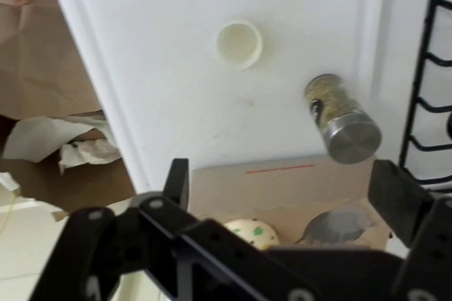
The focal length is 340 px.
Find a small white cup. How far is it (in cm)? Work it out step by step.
Position in the image: (239, 44)
Endpoints: (221, 29), (259, 59)
Span in the image = sqrt((259 - 221)^2 + (59 - 29)^2) = 48 px
Real span: about 4.5 cm
Depth = focal length * real span / span in the image = 340 * 4.5 / 48 = 31.9 cm
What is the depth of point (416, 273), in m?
0.076
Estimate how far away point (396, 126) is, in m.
0.429
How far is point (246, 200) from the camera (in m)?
0.365
